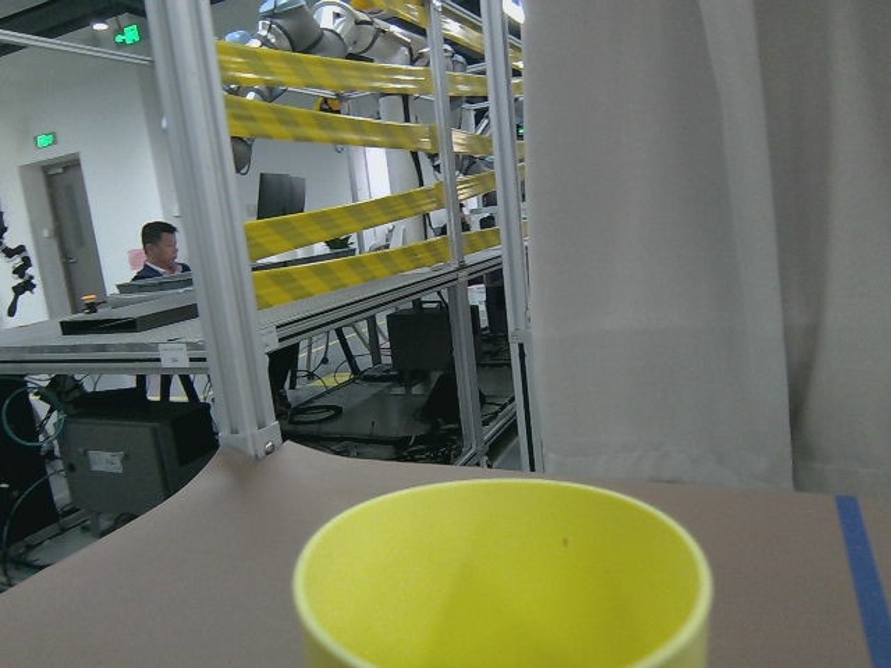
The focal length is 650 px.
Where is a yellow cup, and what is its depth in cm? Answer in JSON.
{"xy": [487, 574], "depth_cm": 15.7}
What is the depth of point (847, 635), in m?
0.253
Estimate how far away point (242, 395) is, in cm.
48.0
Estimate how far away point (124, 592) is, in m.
0.355
